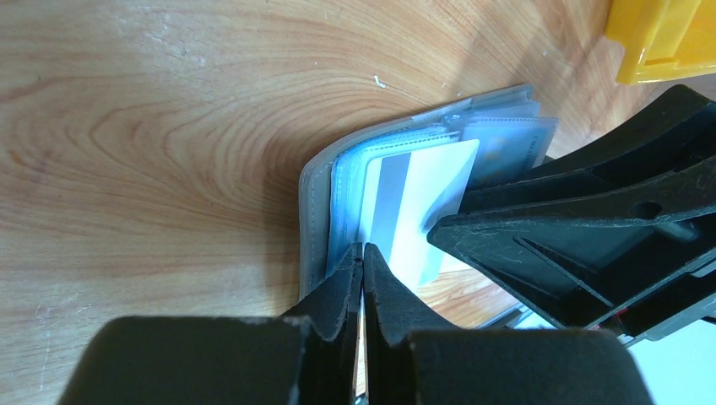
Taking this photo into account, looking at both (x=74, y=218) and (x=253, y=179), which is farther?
(x=253, y=179)

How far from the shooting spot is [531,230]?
0.149 m

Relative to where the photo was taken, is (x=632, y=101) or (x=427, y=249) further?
(x=632, y=101)

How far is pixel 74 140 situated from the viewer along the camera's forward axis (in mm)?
71

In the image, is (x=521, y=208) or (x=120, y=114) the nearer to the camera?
(x=120, y=114)

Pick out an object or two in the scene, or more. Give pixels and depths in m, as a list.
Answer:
- open card holder (314, 211): 0.119 m

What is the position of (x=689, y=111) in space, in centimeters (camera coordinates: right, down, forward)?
(13.1, -3.8, 14.5)

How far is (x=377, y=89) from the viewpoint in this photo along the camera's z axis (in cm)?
12.2

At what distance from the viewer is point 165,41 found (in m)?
0.073

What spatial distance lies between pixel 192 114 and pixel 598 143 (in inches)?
6.63

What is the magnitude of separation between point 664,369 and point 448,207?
70.1 centimetres

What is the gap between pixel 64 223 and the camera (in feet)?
0.251

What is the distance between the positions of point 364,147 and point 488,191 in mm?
76

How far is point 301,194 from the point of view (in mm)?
116

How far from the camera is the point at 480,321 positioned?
434 millimetres

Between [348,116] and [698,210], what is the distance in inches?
4.70

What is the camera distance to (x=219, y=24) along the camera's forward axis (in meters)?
0.078

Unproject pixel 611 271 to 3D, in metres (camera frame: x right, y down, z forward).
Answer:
(0.104, 0.028, 0.152)
